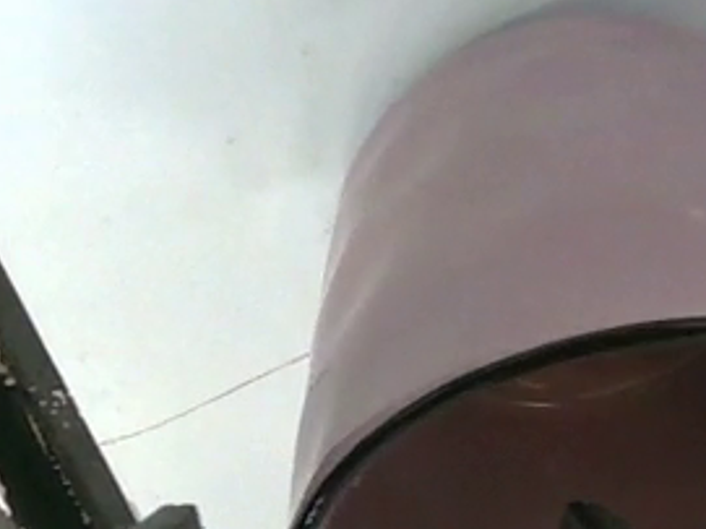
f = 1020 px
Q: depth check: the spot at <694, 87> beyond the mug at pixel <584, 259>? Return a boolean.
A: true
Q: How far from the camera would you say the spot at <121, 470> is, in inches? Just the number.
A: 8.9
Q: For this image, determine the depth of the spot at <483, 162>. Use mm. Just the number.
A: 130
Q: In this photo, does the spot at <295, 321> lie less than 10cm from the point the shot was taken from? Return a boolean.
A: false
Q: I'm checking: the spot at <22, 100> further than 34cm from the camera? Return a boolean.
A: false
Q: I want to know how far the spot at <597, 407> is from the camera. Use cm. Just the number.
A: 19.5
